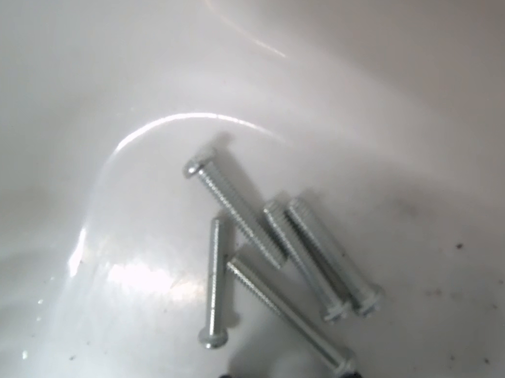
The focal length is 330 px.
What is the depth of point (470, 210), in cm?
8.3
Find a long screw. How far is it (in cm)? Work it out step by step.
Pixel: (336, 357)
Endpoints: (237, 254), (348, 374)
Span in pixels = sqrt((348 - 237)^2 + (374 - 254)^2) = 163 px
True span: about 4.3 cm
Distance = focal length * true span / span in pixels = 330 * 4.3 / 163 = 8.7 cm
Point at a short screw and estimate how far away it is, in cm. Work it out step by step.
Pixel: (333, 305)
Endpoints: (274, 200), (340, 318)
Span in pixels = sqrt((340 - 274)^2 + (318 - 200)^2) = 135 px
True span: about 3.4 cm
Distance = focal length * true span / span in pixels = 330 * 3.4 / 135 = 8.3 cm
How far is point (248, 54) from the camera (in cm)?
7.4
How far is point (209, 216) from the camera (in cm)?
8.4
